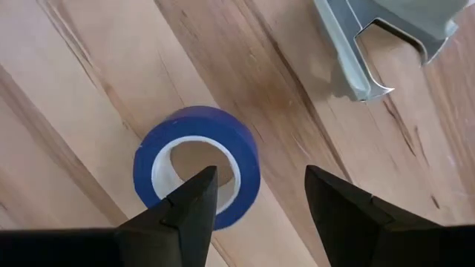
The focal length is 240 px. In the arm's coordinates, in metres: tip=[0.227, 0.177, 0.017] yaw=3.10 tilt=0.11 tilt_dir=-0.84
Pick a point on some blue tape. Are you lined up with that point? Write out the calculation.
Blue tape: pixel (249, 160)
Where the gripper would land: (265, 151)
Offset right in the image ≈ -0.007 m
Offset up in the image ≈ 0.007 m, ignoring height (the point only appears below the landing spot because of the viewpoint)
Image right, in the arm's axes = (cos(yaw), sin(yaw)) = (cos(3.10), sin(3.10)) = (-0.999, 0.042)
Image up, in the arm's axes = (-sin(yaw), cos(yaw)) = (-0.042, -0.999)
Move = offset right × image right + offset up × image up = -0.007 × (-0.999, 0.042) + 0.007 × (-0.042, -0.999) = (0.007, -0.007) m
New position = tip + move = (0.227, 0.177) + (0.007, -0.007) = (0.234, 0.170) m
Distance to move = √(0.007² + (-0.007)²) = 0.010 m
Lined up (within 0.02 m)? 0.010 < 0.02, so yes
